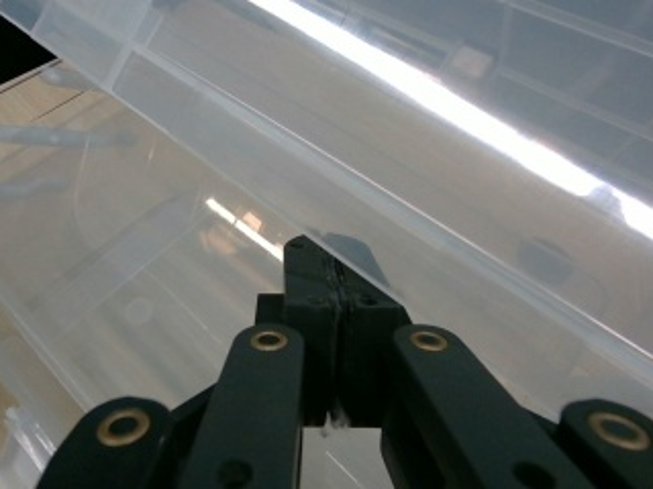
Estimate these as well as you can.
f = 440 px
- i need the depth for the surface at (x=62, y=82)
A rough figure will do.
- About 47 cm from the camera.
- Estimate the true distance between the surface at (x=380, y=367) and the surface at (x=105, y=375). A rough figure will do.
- Somewhere around 28 cm.
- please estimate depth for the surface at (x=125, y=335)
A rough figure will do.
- Approximately 32 cm.
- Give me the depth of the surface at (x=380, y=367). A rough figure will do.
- Roughly 8 cm from the viewpoint.
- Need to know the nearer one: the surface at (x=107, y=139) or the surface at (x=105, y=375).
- The surface at (x=105, y=375).
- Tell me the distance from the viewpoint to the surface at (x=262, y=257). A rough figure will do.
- Looks like 37 cm.
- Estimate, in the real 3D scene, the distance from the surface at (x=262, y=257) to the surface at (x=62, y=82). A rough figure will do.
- Roughly 33 cm.
